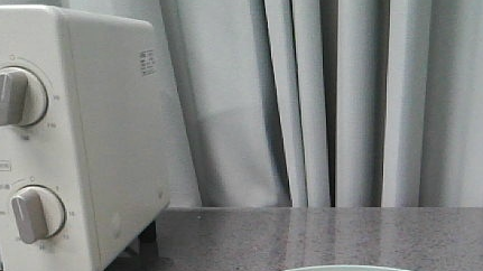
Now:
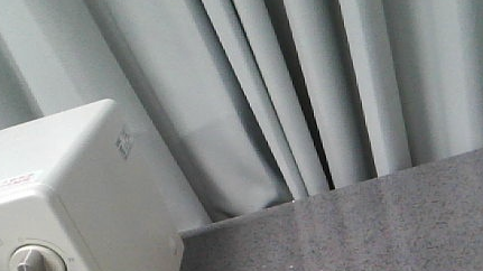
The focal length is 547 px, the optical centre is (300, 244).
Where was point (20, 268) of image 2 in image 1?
[0, 78]
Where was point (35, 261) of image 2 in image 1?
[18, 79]
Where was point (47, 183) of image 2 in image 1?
[61, 10]
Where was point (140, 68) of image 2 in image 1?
[183, 37]
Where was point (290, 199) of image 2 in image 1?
[289, 206]
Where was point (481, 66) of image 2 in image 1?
out of view
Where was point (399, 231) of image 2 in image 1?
[395, 243]
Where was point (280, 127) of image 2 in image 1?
[301, 128]
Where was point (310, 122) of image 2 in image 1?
[331, 137]
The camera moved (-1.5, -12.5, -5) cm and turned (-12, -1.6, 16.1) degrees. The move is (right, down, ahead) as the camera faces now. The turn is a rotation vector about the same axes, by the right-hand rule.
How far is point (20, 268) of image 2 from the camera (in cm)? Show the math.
Match in image 1: (0, 78)
Lens distortion: small
Corrected for the turn = (0, 78) rotated by (12, 1.6, -16.1) degrees = (-54, 45)
Parallax in y = 45 − 268 = -223 px
Pixels from centre = 45 − 244 = -199 px
Depth = (focal length × move down − pixels from centre × move ahead) / parallax = (547 × (-12.5) − (-199) × (-5)) / (-223) = (-6837.5 − 995) / (-223) = -7832.5 / (-223) = 35.1 cm
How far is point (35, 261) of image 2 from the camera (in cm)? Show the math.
Match in image 1: (18, 79)
Lens distortion: small
Corrected for the turn = (18, 79) rotated by (12, 1.6, -16.1) degrees = (-36, 41)
Parallax in y = 41 − 261 = -220 px
Pixels from centre = 41 − 244 = -203 px
Depth = (focal length × move down − pixels from centre × move ahead) / parallax = (547 × (-12.5) − (-203) × (-5)) / (-220) = (-6837.5 − 1015) / (-220) = -7852.5 / (-220) = 35.7 cm
